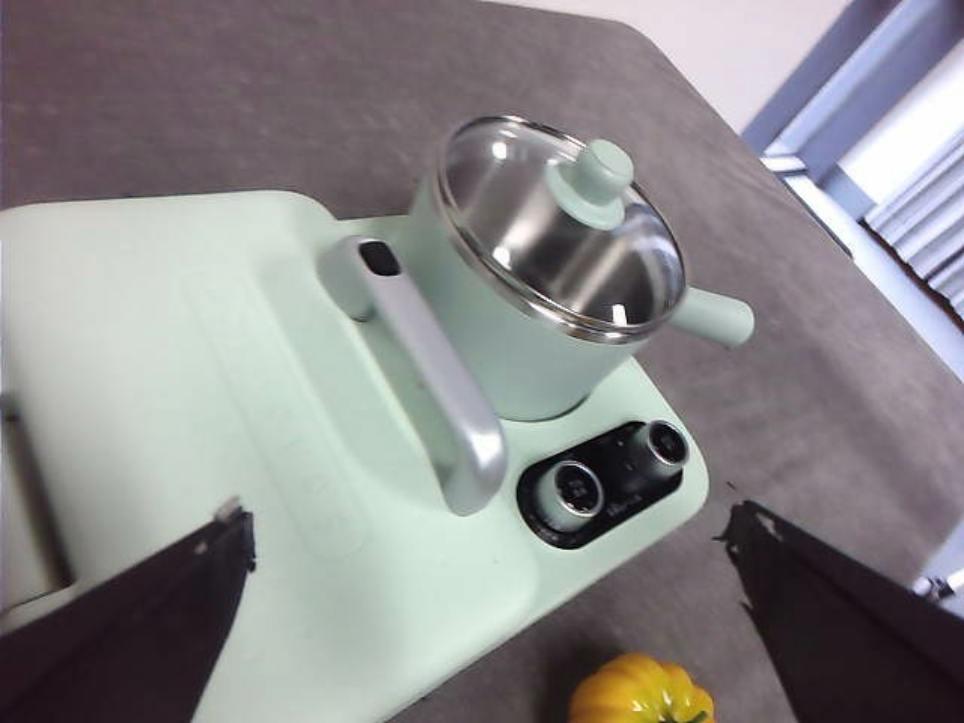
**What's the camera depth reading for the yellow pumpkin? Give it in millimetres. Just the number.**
344

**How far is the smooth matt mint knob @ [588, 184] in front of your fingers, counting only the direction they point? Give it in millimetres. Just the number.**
253

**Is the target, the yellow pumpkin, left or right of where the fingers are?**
right

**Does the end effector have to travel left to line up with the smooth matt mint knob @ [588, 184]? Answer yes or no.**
no

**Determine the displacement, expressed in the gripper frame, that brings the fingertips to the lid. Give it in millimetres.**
right: 27, up: 21, forward: 253

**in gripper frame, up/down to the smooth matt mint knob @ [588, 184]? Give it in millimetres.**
up: 34

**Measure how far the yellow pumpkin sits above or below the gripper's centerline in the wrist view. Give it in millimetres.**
down: 203

